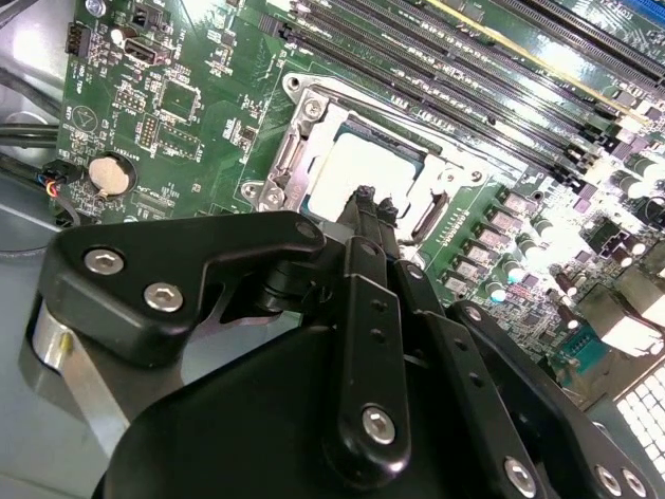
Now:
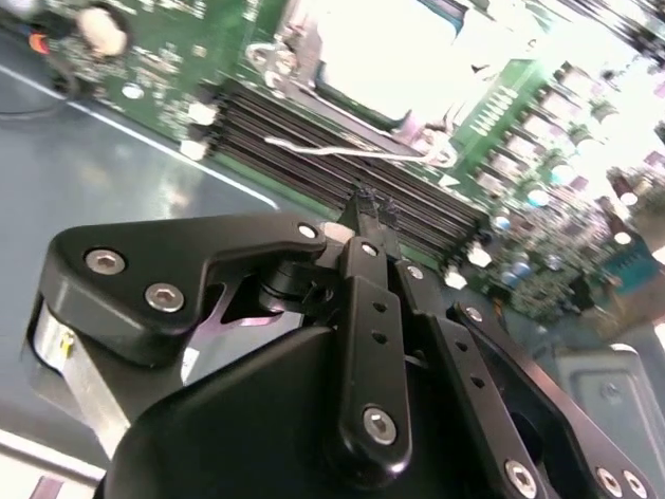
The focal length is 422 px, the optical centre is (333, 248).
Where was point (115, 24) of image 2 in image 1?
[121, 169]
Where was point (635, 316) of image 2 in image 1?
[597, 394]
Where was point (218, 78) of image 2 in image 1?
[213, 209]
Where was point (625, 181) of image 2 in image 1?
[566, 276]
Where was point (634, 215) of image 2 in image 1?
[578, 302]
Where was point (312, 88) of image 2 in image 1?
hidden
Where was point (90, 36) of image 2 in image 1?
[97, 179]
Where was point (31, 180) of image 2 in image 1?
hidden
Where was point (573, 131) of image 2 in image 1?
[518, 239]
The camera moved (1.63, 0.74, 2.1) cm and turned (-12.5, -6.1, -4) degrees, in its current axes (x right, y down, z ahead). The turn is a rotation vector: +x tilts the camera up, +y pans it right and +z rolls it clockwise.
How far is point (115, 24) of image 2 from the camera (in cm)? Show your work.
Match in image 1: (121, 169)
Lens distortion: small
With the camera's turn undone = (121, 169) rotated by (12.5, 6.1, 4) degrees = (171, 60)
Parallax in x = 171 - 115 = 56 px
Pixels from centre = 171 - 333 = -162 px
Depth = (focal length · move right - pixels from centre · move ahead) / parallax = (422 · 1.63 - (-162) · 2.1) / 56 = (687.86 - (-340.2)) / 56 = 1028.06 / 56 = 18.4 cm
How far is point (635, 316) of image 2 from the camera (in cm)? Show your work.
Match in image 1: (597, 394)
Lens distortion: small
With the camera's turn undone = (597, 394) rotated by (12.5, 6.1, 4) degrees = (639, 323)
Parallax in y = 323 - 316 = 7 px, too small to triangulate
Depth by eye ≈ 19.7 cm
